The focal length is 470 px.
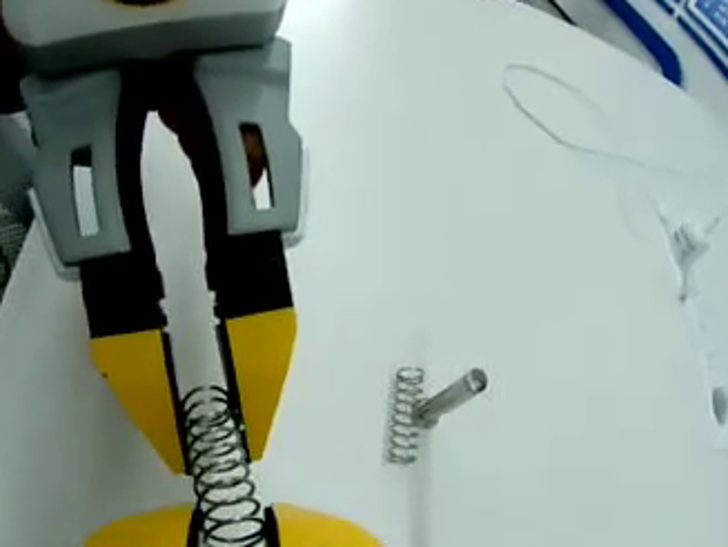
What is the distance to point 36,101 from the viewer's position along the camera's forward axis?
0.104 metres

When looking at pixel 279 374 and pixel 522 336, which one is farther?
pixel 522 336

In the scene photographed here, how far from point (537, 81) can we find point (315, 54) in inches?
11.38

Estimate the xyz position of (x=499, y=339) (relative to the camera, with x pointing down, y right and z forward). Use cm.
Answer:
(4.1, 9.0, 29.7)

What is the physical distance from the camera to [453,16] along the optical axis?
558mm

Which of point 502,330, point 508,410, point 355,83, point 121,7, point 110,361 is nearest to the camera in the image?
point 121,7

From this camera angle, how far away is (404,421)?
0.246 meters

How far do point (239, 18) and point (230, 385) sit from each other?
0.102 m

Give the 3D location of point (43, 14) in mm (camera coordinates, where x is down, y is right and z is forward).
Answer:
(-63, -70, 78)

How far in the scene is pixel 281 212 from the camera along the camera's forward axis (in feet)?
0.427

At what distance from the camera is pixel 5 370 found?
0.619 feet

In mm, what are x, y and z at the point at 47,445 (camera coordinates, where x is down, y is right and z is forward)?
(86, -149, 179)

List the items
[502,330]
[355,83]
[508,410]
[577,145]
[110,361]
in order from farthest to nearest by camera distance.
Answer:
[577,145]
[355,83]
[502,330]
[508,410]
[110,361]

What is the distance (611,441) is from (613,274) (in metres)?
0.148

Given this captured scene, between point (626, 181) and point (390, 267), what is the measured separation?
0.352m

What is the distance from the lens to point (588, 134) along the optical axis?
1.620ft

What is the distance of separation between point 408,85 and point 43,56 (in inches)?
14.56

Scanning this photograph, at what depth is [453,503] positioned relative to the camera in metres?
0.232

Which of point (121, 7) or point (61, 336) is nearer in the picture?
point (121, 7)

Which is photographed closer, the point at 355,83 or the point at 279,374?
the point at 279,374

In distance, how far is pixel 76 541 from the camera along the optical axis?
0.530ft

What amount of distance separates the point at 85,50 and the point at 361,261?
0.214 metres

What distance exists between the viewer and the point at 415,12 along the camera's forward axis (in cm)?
53.0
